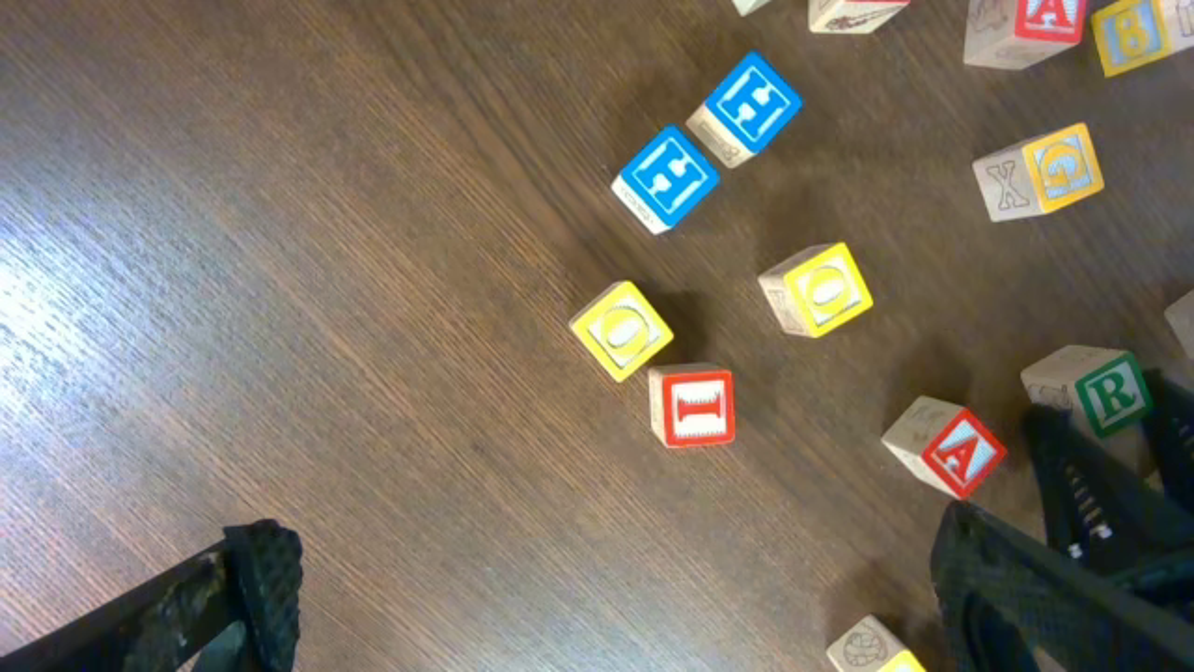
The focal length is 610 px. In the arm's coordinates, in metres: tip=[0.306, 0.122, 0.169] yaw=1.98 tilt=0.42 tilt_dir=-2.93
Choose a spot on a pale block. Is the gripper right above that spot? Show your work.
Pale block: pixel (691, 389)
Going straight down, the gripper lands at: (559, 393)
Offset right in the picture ≈ 0.053 m
Offset up in the picture ≈ 0.005 m
Picture right, in the arm's axes = (cos(yaw), sin(yaw)) = (cos(1.98), sin(1.98)) = (-0.398, 0.917)
Picture up, in the arm's axes = (-sin(yaw), cos(yaw)) = (-0.917, -0.398)
Move = offset right × picture right + offset up × picture up = 0.053 × (-0.398, 0.917) + 0.005 × (-0.917, -0.398) = (-0.026, 0.047) m
Goal = tip + move = (0.306, 0.122) + (-0.026, 0.047) = (0.280, 0.169) m
Distance to move = √((-0.026)² + 0.047²) = 0.054 m
Lined up (within 0.02 m)? 0.054 ≥ 0.02, so no
